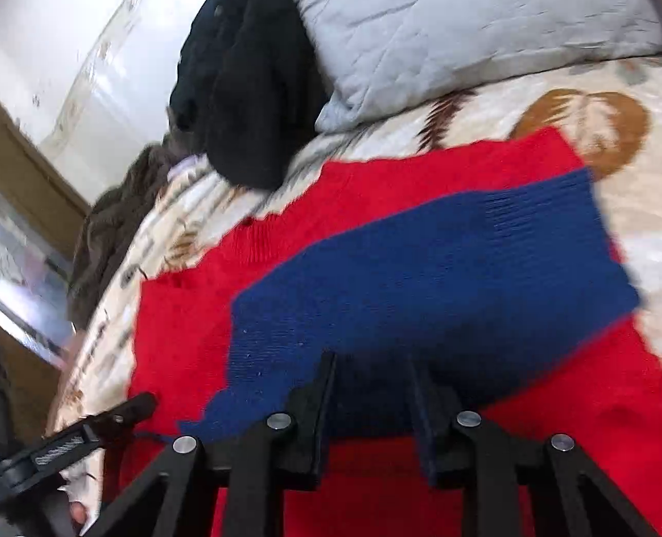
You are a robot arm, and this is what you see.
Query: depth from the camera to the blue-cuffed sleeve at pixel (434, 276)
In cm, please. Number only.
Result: 12.9
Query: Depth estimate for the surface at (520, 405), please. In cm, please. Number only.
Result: 8.9
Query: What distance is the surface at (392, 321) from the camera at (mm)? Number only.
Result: 127
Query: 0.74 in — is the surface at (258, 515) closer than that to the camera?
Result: No.
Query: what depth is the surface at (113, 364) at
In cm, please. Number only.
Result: 33.0
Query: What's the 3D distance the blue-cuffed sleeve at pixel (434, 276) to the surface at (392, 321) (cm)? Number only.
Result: 2.6
